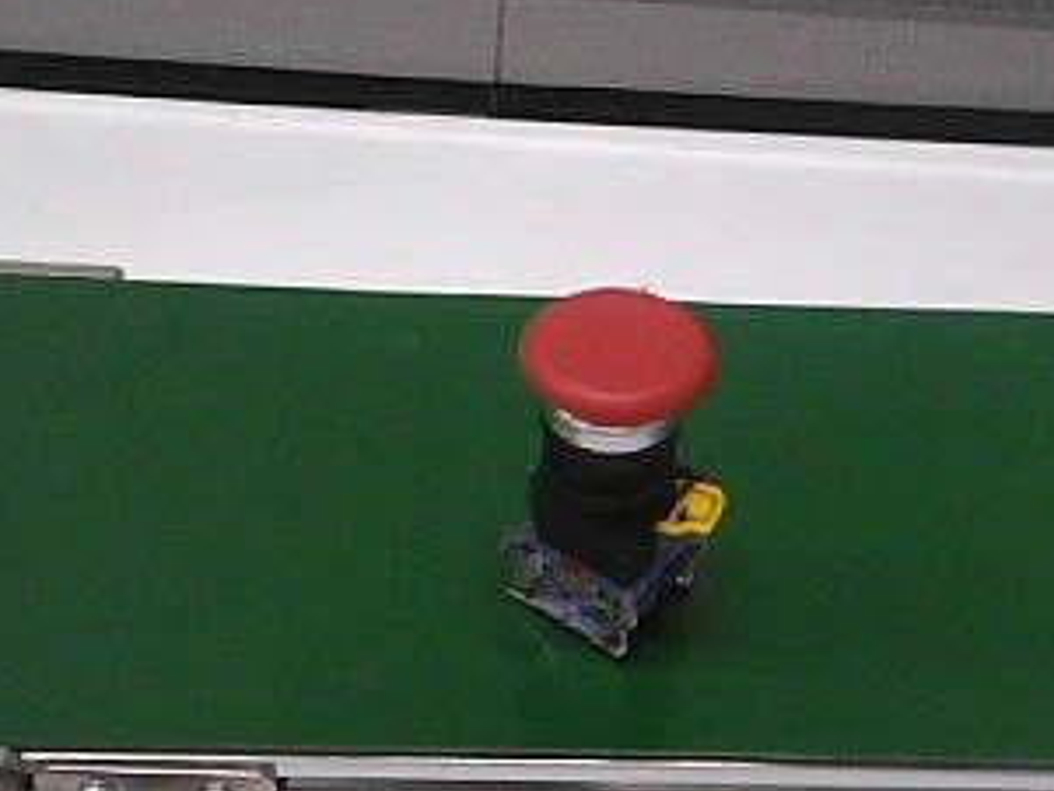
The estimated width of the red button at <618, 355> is 0.04 meters.
